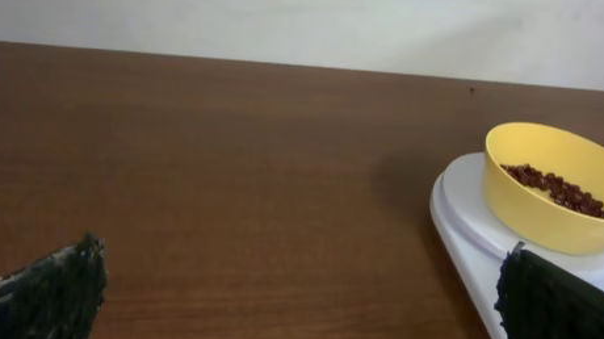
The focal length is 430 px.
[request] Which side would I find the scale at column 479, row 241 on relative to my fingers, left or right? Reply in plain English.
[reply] My answer: right.
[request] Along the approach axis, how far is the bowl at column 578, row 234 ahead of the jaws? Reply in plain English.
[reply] Roughly 14.6 centimetres ahead of the tips.
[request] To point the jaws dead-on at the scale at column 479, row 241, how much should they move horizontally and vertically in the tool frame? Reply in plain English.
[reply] The gripper should go 12.6 centimetres right and 14.7 centimetres down.
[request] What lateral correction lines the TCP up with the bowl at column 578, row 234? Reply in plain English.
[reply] Roughly 17.8 centimetres right.
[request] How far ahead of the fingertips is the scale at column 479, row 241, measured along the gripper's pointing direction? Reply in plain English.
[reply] Approx. 17.1 centimetres.
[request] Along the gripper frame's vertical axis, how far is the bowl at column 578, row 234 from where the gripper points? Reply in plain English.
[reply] The gripper's vertical error to the bowl at column 578, row 234, expressed in its own frame, is 11.9 centimetres down.
